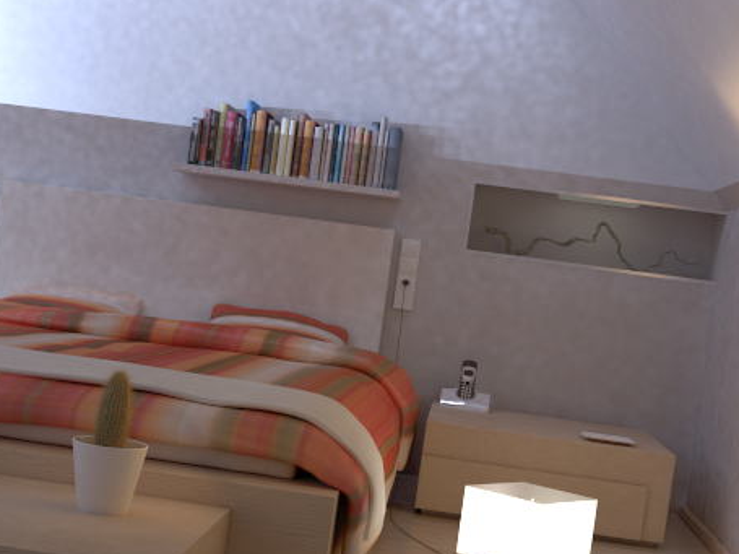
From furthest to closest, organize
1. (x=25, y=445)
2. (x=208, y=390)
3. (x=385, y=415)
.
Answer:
(x=385, y=415)
(x=208, y=390)
(x=25, y=445)

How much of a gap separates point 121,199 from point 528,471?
2093mm

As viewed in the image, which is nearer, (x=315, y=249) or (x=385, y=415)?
(x=385, y=415)

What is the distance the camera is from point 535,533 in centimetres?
338

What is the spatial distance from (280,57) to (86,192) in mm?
969

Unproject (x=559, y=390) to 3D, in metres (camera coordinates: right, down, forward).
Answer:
(0.77, 0.47, 5.89)

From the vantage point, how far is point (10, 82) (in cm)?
605

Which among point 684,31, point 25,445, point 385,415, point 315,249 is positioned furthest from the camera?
point 315,249

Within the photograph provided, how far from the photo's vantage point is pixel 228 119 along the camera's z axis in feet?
19.0

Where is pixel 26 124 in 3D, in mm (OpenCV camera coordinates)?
(-1439, -639, 6048)

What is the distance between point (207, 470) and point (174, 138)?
10.4 feet

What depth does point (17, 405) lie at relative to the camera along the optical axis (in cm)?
304

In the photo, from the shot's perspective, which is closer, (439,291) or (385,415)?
(385,415)

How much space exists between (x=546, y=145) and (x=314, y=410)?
293cm

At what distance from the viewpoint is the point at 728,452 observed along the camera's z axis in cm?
508

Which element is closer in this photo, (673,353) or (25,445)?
(25,445)

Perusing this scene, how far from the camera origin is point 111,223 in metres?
5.92

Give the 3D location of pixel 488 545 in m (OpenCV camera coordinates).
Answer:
(0.29, 0.65, 3.46)

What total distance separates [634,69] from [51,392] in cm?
328

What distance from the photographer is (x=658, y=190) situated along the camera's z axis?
5.86 metres

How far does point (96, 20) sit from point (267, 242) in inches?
46.6

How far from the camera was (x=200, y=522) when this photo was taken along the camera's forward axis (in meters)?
2.73

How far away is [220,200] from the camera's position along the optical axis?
599 centimetres
